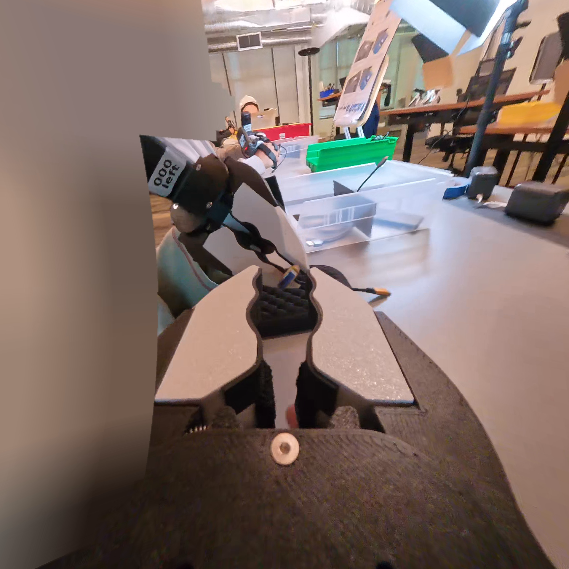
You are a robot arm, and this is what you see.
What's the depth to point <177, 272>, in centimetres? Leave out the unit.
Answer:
30.3
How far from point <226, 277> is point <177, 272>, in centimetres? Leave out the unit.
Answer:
6.7
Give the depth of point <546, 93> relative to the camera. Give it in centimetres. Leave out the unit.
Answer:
186.6
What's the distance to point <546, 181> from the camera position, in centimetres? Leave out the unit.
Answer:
257.2
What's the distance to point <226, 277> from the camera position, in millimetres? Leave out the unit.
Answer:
292
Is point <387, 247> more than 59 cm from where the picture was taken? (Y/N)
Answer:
N.
